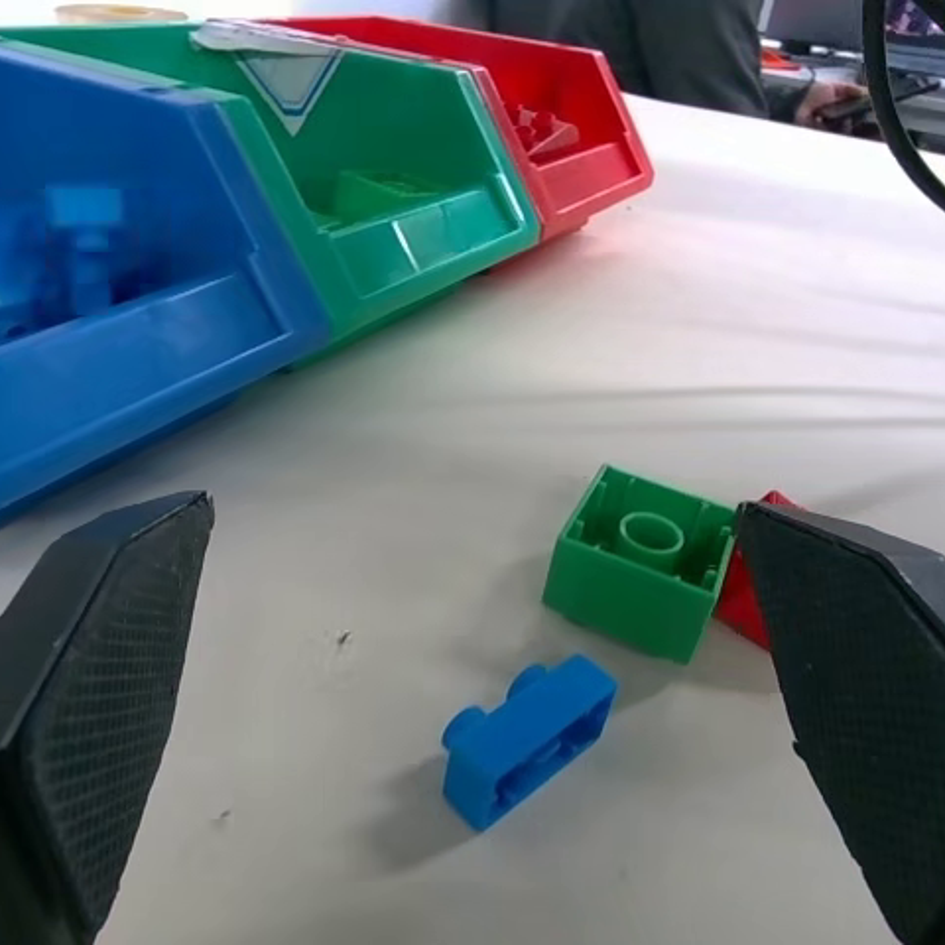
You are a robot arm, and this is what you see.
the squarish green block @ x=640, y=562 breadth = 3.4 cm
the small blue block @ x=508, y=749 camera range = 12.7 cm
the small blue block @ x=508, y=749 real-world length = 3.6 cm
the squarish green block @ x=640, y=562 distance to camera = 16.6 cm
